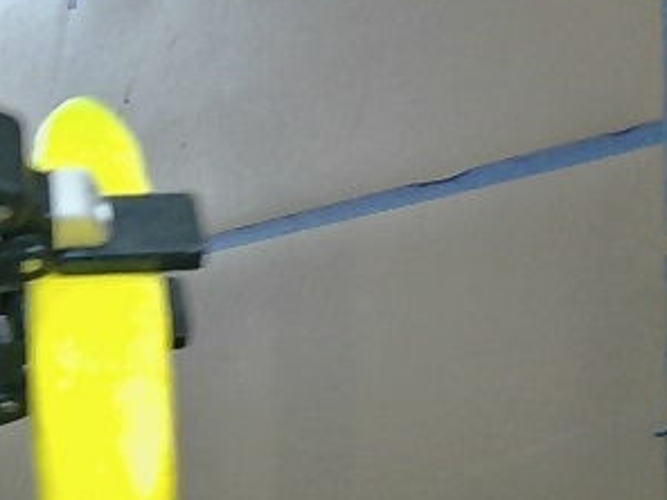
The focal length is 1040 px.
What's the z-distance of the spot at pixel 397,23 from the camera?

Maybe 50.5 cm.

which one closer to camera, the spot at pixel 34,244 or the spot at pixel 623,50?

Pretty sure it's the spot at pixel 34,244.

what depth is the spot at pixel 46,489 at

Maybe 25.4 cm.

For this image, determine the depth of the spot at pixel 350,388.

It's 44.1 cm away.

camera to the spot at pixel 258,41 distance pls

Looks like 56.6 cm.

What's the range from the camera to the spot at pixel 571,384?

It's about 38.2 cm away.

